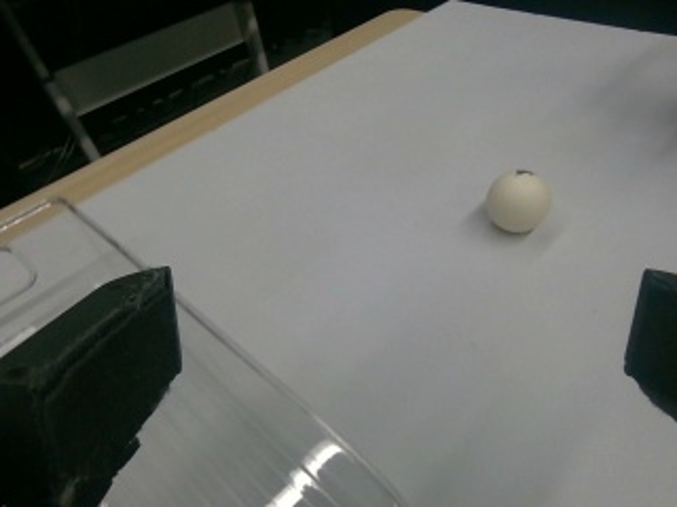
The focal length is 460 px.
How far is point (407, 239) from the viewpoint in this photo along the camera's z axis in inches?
12.46

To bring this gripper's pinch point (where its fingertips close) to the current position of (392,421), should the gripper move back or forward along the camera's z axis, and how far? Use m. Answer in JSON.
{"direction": "forward", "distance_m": 0.116}

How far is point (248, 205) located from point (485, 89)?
0.261 metres

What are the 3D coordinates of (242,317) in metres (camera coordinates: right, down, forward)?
(-0.060, 0.040, 0.290)

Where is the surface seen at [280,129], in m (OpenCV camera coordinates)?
(-0.055, -0.118, 0.443)

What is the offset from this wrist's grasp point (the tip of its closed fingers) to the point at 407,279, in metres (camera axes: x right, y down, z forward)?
(0.029, 0.009, 0.178)

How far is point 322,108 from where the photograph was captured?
461mm

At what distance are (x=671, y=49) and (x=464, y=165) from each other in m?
0.290

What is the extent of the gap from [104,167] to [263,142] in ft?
0.565

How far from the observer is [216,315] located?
29.4cm

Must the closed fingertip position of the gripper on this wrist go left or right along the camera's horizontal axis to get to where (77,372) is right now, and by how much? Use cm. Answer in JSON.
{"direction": "left", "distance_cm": 4.9}

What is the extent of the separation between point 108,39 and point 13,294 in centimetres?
153.0

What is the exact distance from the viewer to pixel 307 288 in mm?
299

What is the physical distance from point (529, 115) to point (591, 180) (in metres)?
0.102

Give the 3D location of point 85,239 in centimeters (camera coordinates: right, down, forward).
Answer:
(-19.7, -1.1, 36.7)

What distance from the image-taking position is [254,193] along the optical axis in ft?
1.240

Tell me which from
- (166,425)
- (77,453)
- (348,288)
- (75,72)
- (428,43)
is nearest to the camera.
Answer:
(77,453)

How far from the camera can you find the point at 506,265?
28.9cm

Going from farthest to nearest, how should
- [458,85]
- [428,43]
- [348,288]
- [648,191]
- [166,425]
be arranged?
1. [428,43]
2. [458,85]
3. [648,191]
4. [348,288]
5. [166,425]

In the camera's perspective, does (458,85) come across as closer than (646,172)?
No

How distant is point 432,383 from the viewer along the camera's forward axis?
9.45 inches

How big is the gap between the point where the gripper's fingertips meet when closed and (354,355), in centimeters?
15.4

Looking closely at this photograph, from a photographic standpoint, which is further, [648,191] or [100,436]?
[648,191]

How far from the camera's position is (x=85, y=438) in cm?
6.2

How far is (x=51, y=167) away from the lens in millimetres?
1666

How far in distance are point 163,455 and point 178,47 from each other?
1759 millimetres

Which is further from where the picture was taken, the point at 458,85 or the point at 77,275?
the point at 458,85
